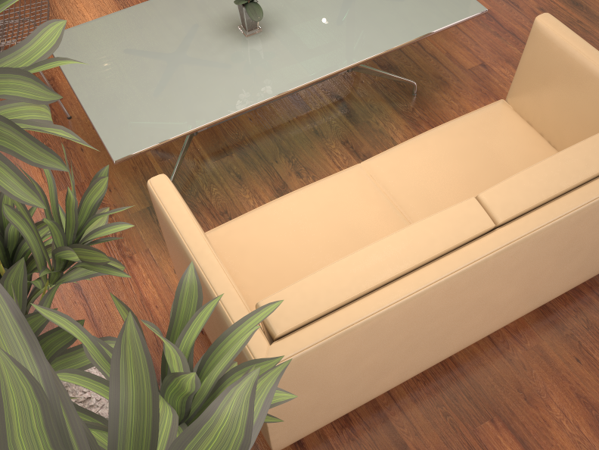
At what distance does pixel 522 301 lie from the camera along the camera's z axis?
250 centimetres

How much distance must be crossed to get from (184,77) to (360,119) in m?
1.04

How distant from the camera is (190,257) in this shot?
2.11 m

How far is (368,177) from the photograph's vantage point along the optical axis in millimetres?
2815

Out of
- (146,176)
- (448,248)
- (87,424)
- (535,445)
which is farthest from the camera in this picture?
(146,176)

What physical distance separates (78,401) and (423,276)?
51.6 inches

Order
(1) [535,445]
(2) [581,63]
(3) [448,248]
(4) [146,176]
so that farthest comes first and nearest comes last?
(4) [146,176] > (2) [581,63] > (1) [535,445] > (3) [448,248]

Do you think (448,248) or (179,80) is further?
(179,80)

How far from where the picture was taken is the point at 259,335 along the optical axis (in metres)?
1.91

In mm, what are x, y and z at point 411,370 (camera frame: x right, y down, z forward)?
(410, 531, 2413)

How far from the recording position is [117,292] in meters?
2.99

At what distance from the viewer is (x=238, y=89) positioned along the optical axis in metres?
2.95

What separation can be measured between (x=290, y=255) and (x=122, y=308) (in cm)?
136

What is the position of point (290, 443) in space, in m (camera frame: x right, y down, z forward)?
(-0.03, 0.78, 2.32)

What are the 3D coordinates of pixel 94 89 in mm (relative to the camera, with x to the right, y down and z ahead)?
(-895, -584, 2982)

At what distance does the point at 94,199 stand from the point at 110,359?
20.2 inches

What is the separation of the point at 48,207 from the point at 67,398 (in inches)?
41.0

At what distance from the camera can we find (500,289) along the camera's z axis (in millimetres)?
2290

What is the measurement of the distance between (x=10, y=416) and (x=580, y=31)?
13.8ft

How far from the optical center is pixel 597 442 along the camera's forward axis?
247 cm

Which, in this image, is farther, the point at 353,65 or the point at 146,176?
the point at 146,176

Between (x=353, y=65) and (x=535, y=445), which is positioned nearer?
(x=535, y=445)

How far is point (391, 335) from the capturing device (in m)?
2.09
